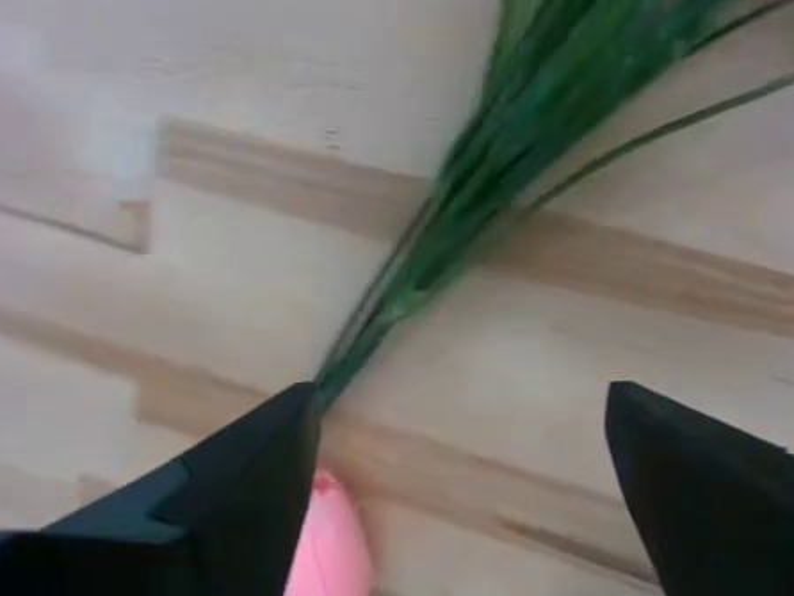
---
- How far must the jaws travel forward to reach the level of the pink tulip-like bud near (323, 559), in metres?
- about 0.034 meters
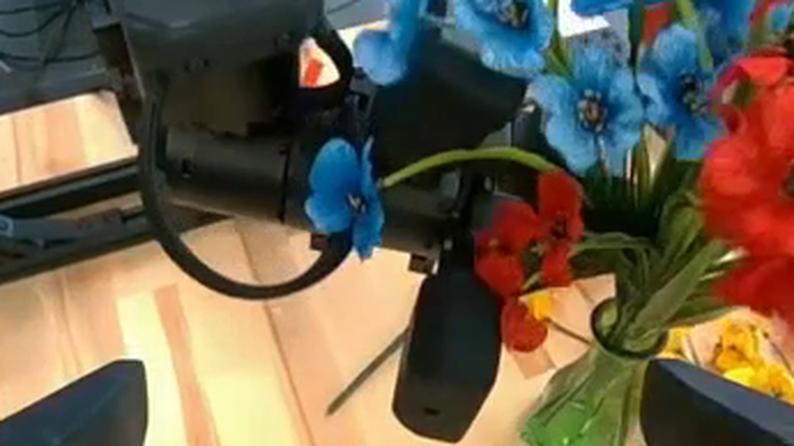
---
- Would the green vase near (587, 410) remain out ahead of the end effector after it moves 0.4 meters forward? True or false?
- false
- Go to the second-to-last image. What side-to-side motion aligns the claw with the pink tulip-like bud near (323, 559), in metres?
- 0.039 meters left
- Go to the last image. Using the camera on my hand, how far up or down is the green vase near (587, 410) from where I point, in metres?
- 0.148 meters down
